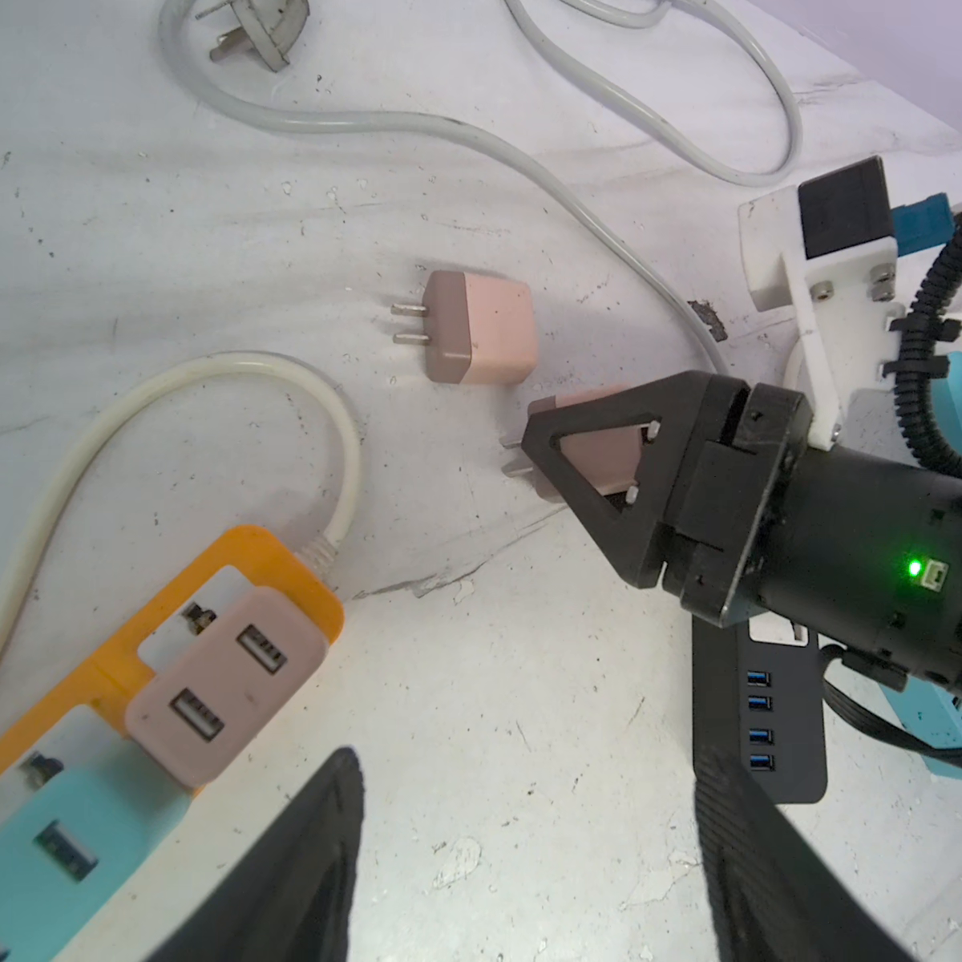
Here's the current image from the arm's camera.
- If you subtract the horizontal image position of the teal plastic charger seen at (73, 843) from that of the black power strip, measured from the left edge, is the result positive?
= yes
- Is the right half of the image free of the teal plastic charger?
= yes
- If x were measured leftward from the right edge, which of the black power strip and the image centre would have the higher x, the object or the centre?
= the centre
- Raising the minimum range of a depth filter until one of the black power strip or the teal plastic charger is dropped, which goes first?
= the teal plastic charger
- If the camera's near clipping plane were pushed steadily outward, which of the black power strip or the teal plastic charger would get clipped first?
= the teal plastic charger
